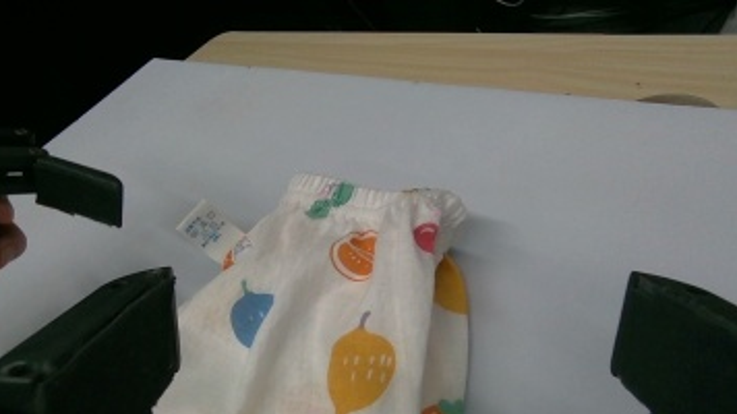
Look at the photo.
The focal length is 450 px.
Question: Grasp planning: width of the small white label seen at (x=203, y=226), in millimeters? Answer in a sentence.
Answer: From the image, the width of the small white label seen at (x=203, y=226) is estimated at 17 mm.

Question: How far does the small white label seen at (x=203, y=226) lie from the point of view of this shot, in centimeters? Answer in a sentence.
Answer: The camera sees the small white label seen at (x=203, y=226) at a depth of 23.4 cm.

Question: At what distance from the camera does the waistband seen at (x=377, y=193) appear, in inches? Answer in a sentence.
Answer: The distance from the camera to the waistband seen at (x=377, y=193) is 8.4 in.

